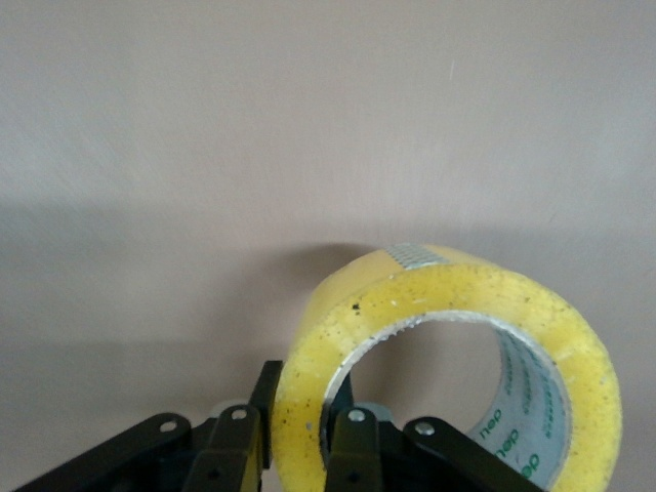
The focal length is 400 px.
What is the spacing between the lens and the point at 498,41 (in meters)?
0.214

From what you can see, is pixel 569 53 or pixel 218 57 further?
pixel 569 53

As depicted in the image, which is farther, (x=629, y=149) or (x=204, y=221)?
(x=629, y=149)

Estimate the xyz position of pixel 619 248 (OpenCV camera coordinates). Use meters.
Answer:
(0.177, -0.001, 0.242)

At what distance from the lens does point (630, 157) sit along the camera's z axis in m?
0.236

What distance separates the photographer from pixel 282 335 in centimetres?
21.0

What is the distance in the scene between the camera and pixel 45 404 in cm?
19.3

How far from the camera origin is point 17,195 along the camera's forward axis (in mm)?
181

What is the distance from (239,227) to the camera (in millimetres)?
200

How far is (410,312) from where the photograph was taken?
118 mm

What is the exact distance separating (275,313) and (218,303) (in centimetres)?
2.9

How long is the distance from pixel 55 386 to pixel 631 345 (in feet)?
1.087

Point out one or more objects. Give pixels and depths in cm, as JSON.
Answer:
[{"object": "tape", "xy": [450, 297], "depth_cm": 11.8}]

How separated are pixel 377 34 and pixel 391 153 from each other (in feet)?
0.198

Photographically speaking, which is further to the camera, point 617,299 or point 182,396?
point 617,299

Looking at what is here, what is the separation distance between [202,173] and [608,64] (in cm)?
23.6

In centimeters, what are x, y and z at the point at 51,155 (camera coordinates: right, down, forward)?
(-12.9, -4.4, 18.2)

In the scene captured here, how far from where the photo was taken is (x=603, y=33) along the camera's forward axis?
224mm
